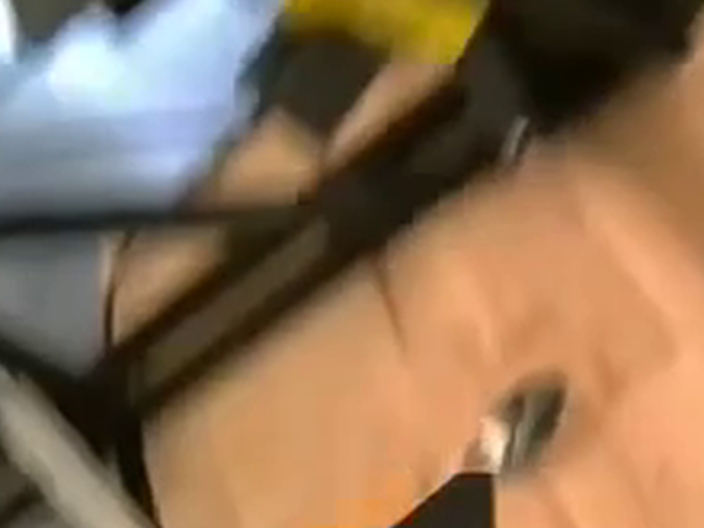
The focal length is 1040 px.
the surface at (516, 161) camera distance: 24.3 inches
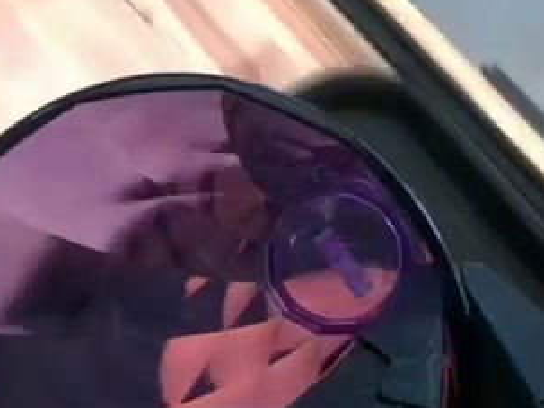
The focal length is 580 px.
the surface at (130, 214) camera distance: 5.1 inches
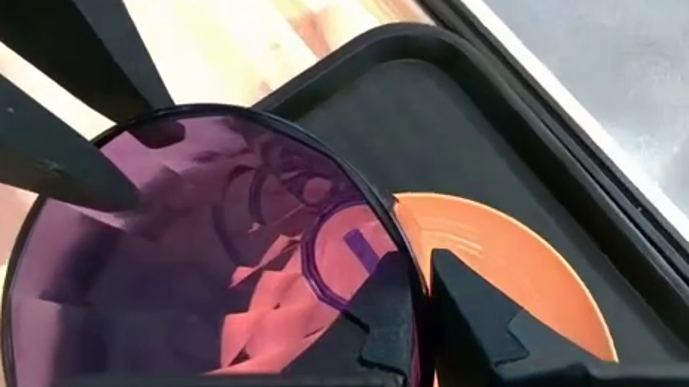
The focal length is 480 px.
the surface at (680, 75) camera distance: 50.9 inches
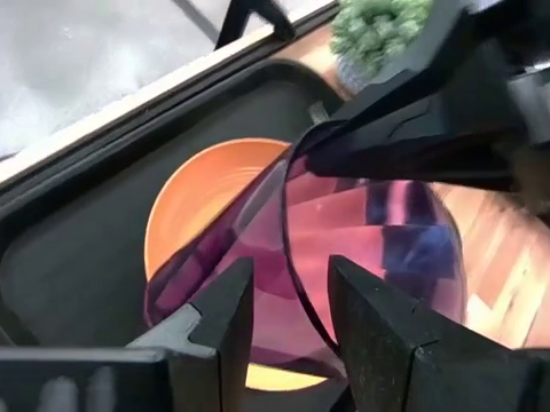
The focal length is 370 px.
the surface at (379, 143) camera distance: 5.1 inches
